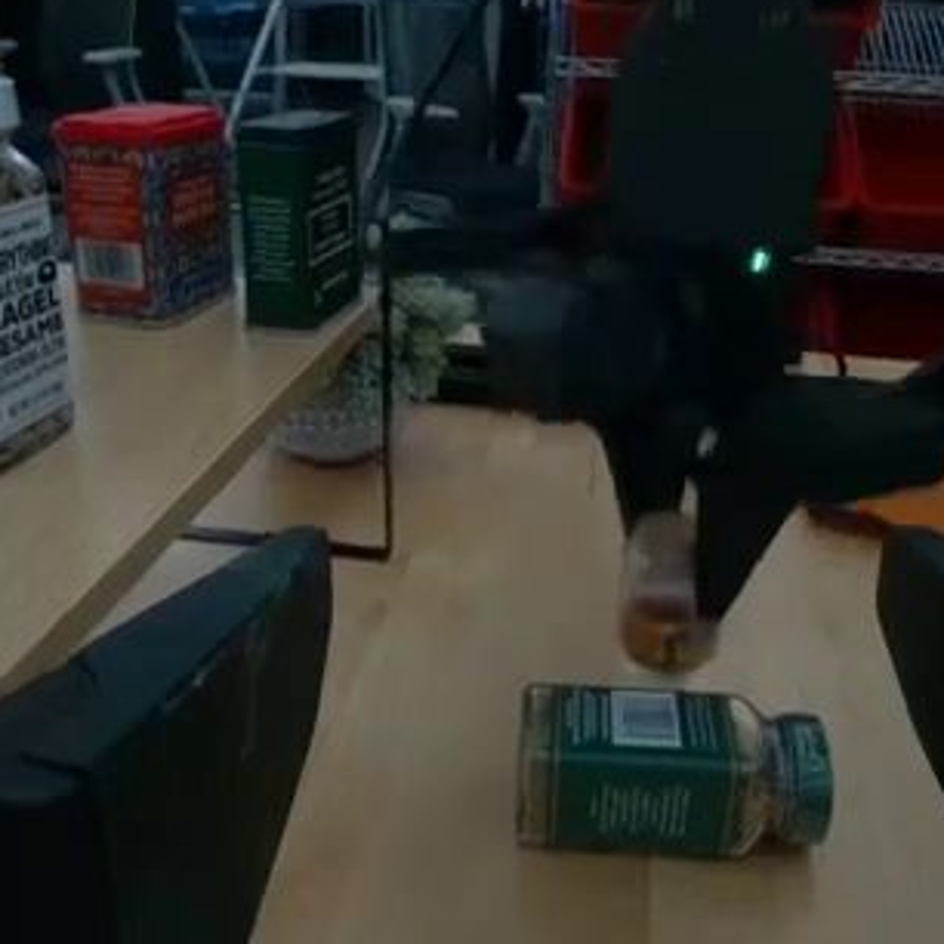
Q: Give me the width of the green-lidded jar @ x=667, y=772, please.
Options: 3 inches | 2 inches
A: 2 inches
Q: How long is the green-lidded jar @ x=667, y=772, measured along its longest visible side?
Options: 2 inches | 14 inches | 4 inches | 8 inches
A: 4 inches
